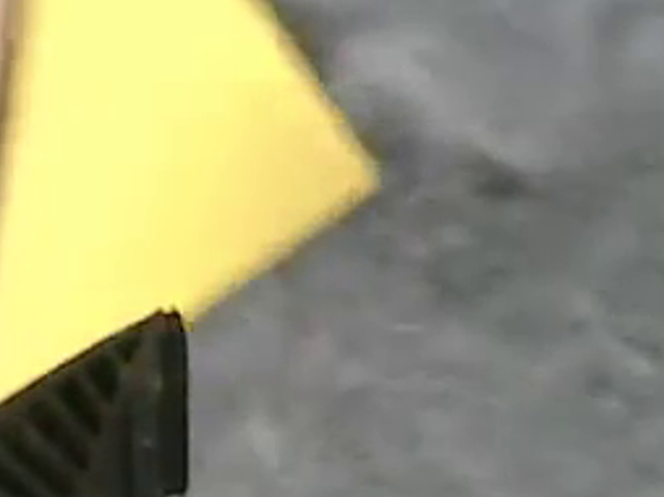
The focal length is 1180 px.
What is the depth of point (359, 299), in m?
0.173
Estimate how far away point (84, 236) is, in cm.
15.8
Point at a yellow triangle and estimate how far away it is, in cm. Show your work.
Location: (179, 150)
Opposite edges: (11, 82), (348, 130)
Size in pixels = √((348 - 11)² + (130 - 82)²) = 340 px
Physical size ≈ 4.5 cm
Depth = focal length · physical size / size in pixels = 1180 · 4.5 / 340 = 15.6 cm
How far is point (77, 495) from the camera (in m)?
0.100
